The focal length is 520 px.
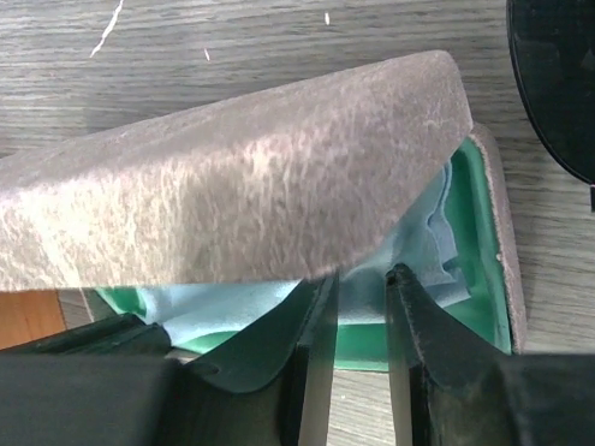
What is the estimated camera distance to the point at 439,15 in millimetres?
120

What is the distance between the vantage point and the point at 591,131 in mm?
93

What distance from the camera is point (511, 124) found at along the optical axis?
119 millimetres

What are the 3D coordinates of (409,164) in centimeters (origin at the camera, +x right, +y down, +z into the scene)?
(1.5, -0.8, 7.0)

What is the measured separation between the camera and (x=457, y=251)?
132 mm

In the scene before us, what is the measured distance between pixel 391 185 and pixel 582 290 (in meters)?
0.086

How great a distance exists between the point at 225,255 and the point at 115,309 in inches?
6.54

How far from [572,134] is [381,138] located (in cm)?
5.3

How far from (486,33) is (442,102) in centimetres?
4.3

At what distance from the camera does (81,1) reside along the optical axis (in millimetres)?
182

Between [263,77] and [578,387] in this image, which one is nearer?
[578,387]

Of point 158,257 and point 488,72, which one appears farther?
point 488,72

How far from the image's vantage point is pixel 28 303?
0.791ft

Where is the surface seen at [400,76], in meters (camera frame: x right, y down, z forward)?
(0.016, -0.023, 0.079)

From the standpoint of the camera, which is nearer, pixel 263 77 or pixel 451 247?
pixel 451 247

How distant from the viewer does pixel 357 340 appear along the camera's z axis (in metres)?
0.158

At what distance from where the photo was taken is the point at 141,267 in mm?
74

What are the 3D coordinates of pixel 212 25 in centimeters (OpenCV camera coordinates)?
(-2.5, -5.8, 15.7)

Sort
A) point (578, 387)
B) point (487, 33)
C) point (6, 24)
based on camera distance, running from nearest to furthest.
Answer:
point (578, 387), point (487, 33), point (6, 24)

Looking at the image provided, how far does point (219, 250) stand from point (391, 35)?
88 millimetres

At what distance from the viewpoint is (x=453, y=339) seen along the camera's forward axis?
0.087 m

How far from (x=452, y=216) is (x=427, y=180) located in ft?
0.186

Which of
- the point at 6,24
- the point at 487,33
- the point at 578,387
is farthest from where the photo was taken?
the point at 6,24
